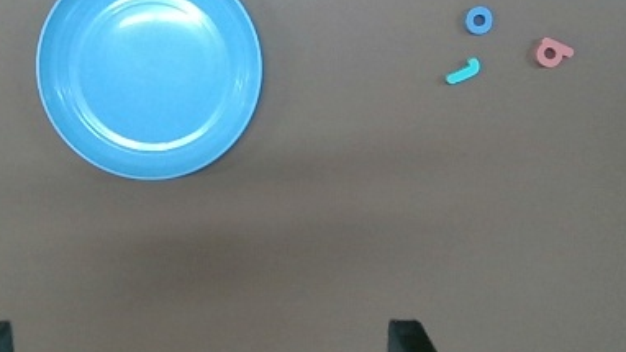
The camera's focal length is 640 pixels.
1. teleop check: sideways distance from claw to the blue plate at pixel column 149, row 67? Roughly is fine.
7 centimetres left
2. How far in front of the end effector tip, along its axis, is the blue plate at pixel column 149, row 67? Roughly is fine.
42 centimetres
